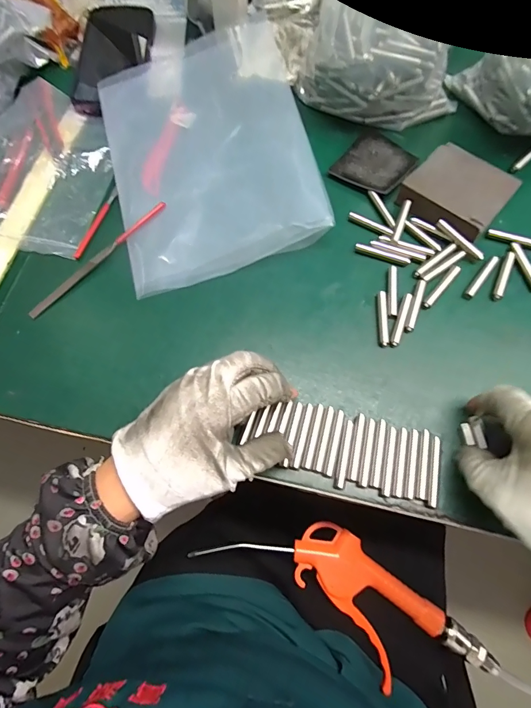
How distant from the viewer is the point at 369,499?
0.26 metres

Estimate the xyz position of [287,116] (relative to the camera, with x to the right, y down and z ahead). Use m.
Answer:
(0.022, -0.238, 0.374)

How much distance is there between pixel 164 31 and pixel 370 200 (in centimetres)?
37.1

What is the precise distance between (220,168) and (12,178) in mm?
215

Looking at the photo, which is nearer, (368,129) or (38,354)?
(38,354)

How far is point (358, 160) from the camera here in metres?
0.38

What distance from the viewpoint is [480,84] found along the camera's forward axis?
0.39 meters

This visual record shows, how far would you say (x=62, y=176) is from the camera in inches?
15.09

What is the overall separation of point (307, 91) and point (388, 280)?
246 millimetres

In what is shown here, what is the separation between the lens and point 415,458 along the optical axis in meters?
0.27

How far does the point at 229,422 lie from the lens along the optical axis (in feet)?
0.78

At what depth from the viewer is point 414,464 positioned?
26.5 cm

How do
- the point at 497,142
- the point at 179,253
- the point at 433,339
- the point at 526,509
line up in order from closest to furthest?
the point at 526,509, the point at 433,339, the point at 179,253, the point at 497,142

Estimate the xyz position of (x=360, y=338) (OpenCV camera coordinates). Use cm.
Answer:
(7.9, -1.3, 30.9)

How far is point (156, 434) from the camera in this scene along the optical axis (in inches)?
9.42

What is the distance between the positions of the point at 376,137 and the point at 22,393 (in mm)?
418

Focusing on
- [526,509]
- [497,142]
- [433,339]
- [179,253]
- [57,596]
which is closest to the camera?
[526,509]

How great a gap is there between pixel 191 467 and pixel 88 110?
0.42m

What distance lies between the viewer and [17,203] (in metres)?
0.38

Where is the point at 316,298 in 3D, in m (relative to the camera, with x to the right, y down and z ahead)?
(0.044, -0.048, 0.326)

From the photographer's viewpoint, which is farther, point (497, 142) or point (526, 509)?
point (497, 142)

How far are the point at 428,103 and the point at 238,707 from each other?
52.7 centimetres
